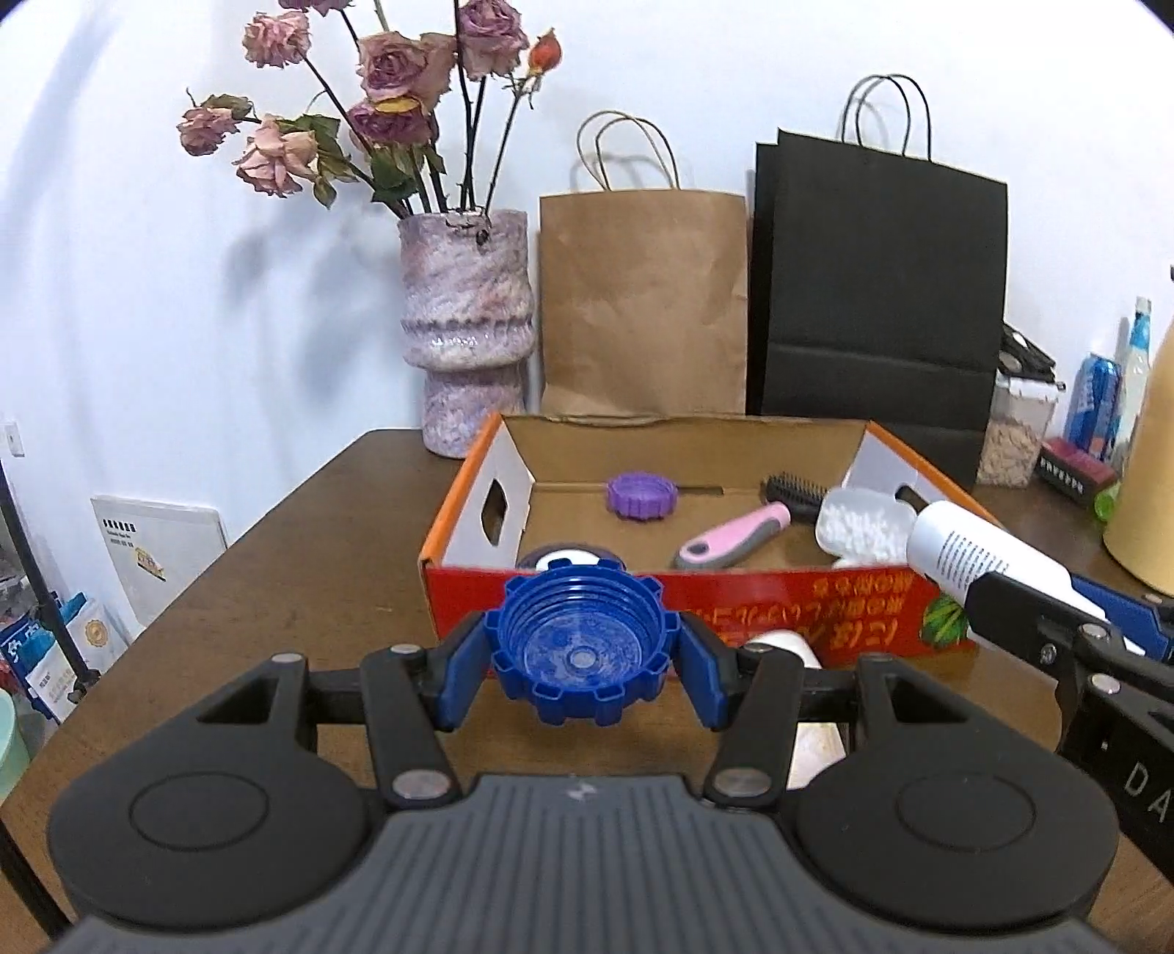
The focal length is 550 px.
If the image were rotated by two quarter turns, would the red cardboard box at (808, 598) sit on the right or left?
[a] left
[b] right
[a] left
If this photo were printed across a two-page spread, which page would the black bag at (875, 295) be on, left or right?
[a] left
[b] right
[b] right
